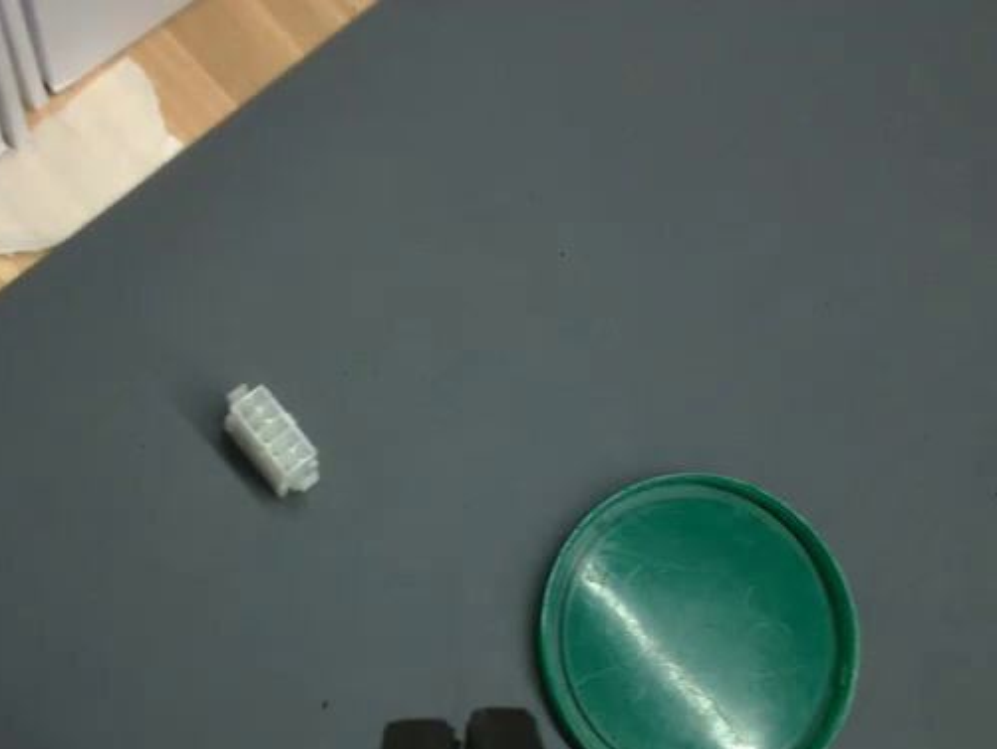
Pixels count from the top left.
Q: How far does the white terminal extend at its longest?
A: 32mm
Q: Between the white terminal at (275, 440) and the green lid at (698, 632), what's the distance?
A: 122mm
